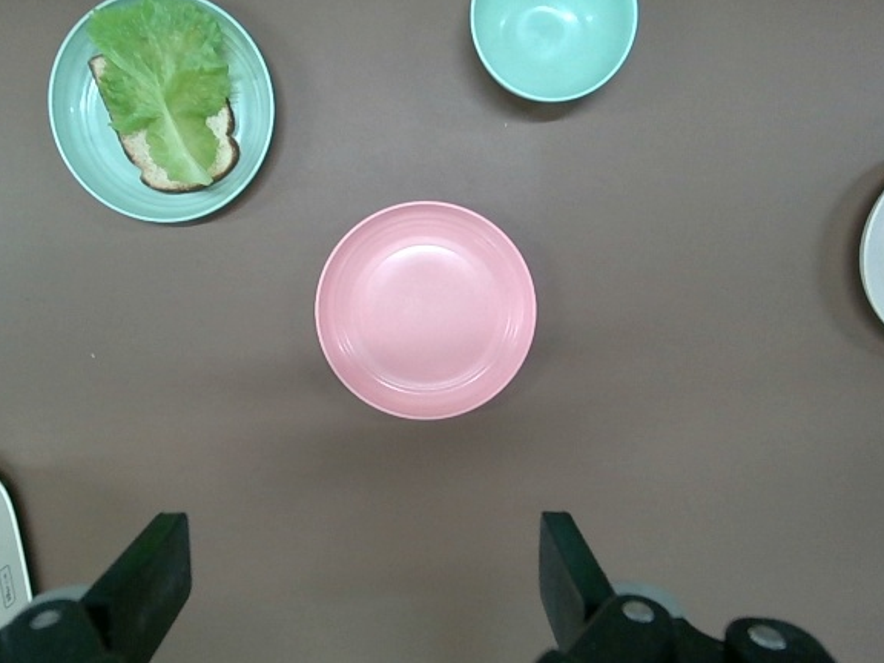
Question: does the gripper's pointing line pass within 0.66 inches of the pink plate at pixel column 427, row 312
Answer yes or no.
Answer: no

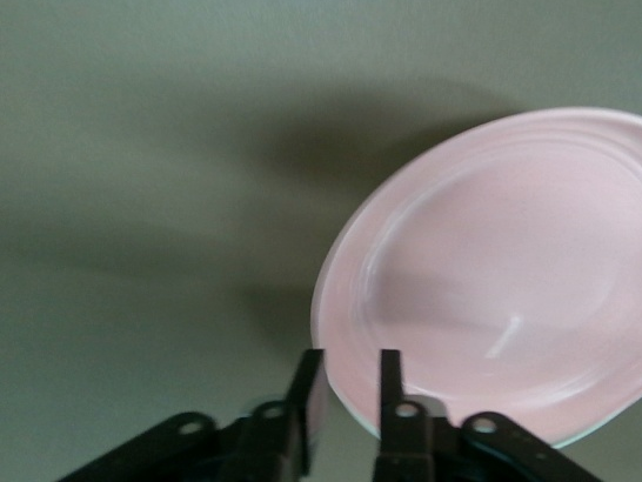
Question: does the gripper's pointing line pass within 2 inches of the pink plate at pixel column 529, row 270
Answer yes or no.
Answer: no

